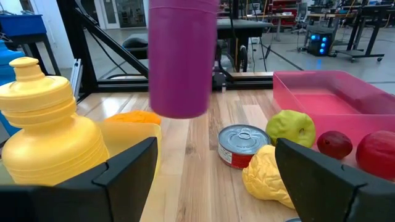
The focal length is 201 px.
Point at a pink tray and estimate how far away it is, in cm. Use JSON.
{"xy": [333, 98], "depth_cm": 53.5}
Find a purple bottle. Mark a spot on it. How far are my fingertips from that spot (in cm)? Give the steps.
Where the fingertips would meet: pixel (217, 145), depth ~ 10.9 cm
Purple bottle: pixel (182, 58), depth ~ 19.0 cm
Forward = object depth - fingertip depth = 19.0 - 10.9 = 8.1 cm
Right of the fingertips ~ -2.5 cm
Down from the fingertips ~ -6.9 cm
Total distance = sqrt(forward**2 + right**2 + down**2) = sqrt(8.1**2 + (-2.5)**2 + (-6.9)**2) = 10.9 cm
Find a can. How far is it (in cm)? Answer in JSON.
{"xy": [241, 144], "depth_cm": 32.2}
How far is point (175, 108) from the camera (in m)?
0.208
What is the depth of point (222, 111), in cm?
49.3
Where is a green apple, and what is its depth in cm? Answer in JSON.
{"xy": [290, 129], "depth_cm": 30.4}
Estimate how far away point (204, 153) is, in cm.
35.3
